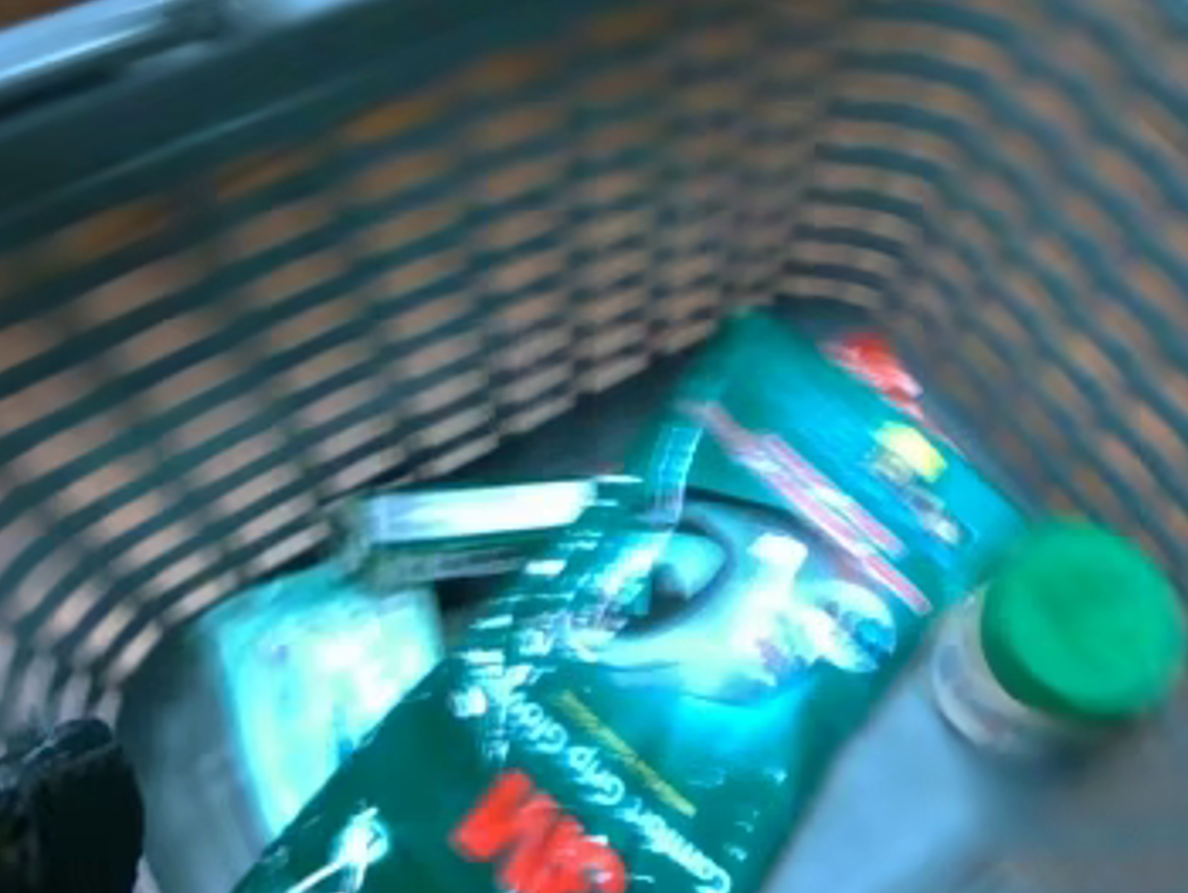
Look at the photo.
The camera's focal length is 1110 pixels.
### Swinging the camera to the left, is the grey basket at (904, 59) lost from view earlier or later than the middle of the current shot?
earlier

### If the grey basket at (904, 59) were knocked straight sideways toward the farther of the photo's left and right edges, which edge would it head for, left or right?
left

